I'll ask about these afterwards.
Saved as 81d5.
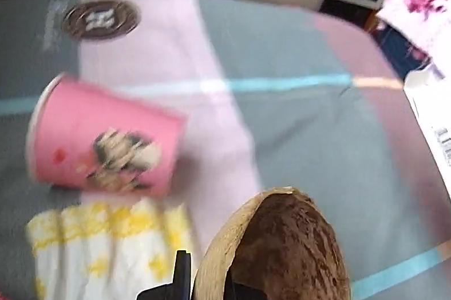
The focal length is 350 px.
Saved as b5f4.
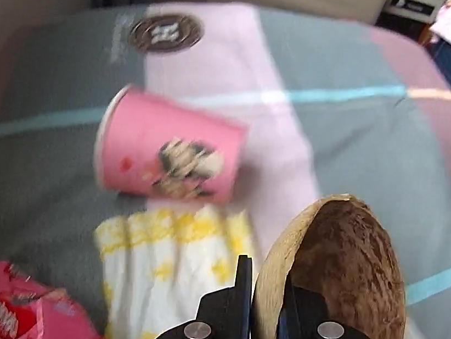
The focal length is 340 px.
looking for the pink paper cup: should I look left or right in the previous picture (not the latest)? left
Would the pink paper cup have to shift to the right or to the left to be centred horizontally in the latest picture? right
